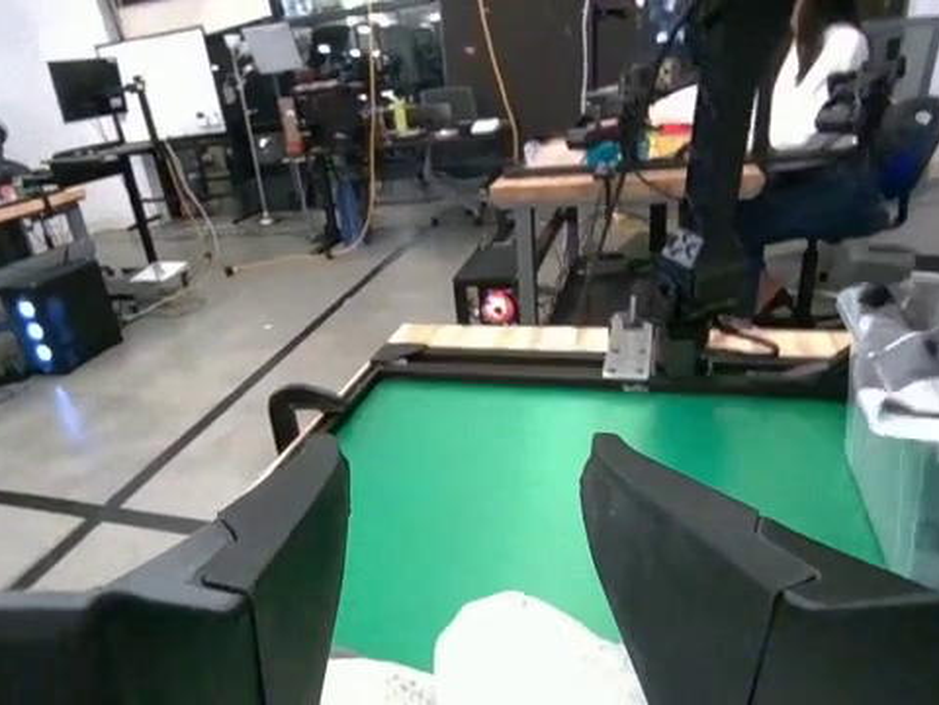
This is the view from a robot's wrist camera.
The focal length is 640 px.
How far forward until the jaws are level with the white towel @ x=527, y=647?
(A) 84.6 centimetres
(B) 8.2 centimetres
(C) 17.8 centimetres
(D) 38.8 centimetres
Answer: (C) 17.8 centimetres
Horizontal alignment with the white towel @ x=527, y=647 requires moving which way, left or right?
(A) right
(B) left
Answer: (A) right
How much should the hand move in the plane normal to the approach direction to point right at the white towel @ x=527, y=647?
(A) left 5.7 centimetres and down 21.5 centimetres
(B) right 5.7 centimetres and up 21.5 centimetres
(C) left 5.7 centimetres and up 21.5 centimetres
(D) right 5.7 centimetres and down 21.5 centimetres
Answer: (D) right 5.7 centimetres and down 21.5 centimetres
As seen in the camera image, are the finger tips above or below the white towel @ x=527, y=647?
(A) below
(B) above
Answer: (B) above
